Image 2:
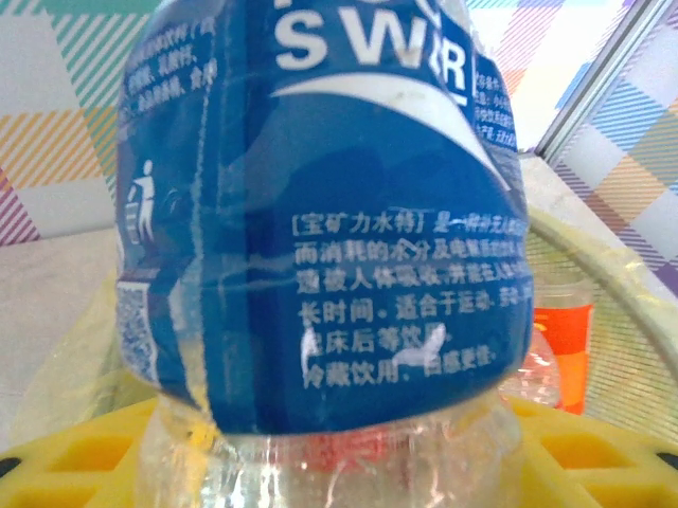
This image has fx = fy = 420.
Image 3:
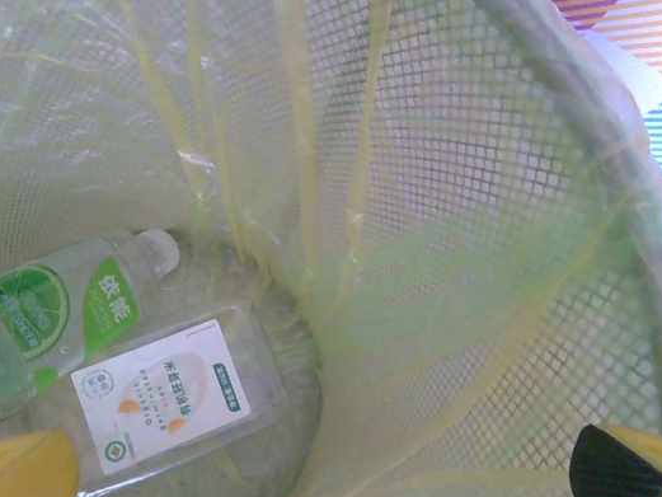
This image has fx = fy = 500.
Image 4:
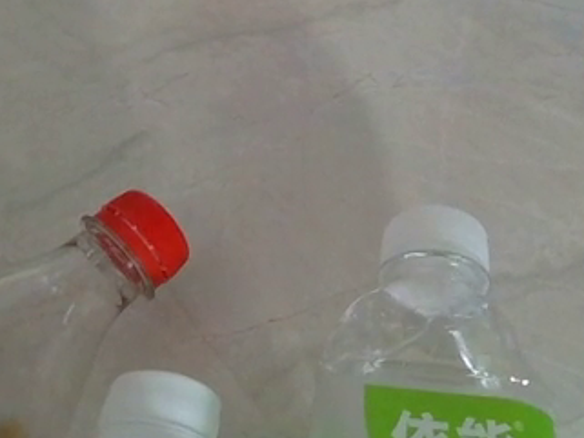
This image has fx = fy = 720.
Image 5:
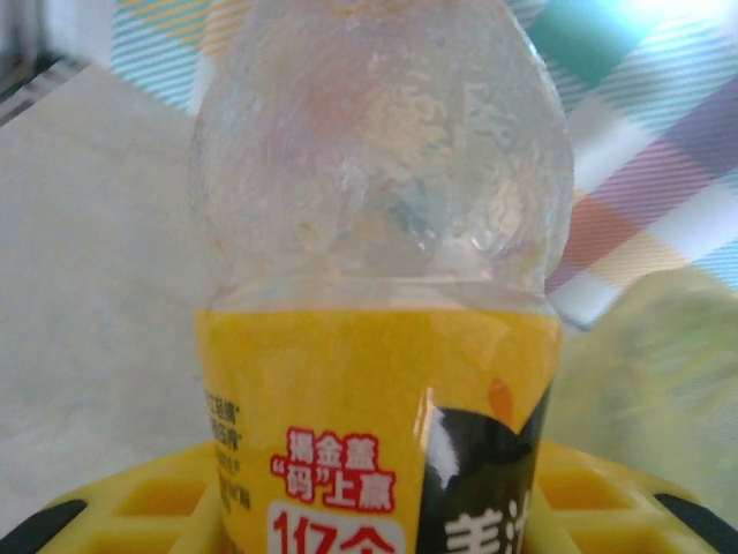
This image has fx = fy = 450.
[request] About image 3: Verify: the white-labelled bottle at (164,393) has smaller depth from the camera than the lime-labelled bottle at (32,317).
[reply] no
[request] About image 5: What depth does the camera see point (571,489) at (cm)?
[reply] 6.8
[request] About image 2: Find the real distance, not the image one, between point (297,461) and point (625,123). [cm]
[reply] 85.8
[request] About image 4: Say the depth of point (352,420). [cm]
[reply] 16.2
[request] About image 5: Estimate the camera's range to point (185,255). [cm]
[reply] 42.2
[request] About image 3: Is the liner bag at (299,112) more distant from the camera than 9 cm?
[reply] yes
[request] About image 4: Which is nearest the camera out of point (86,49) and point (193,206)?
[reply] point (193,206)
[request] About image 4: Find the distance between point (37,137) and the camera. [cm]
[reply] 30.3
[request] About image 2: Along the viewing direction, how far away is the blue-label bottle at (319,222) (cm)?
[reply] 5.6
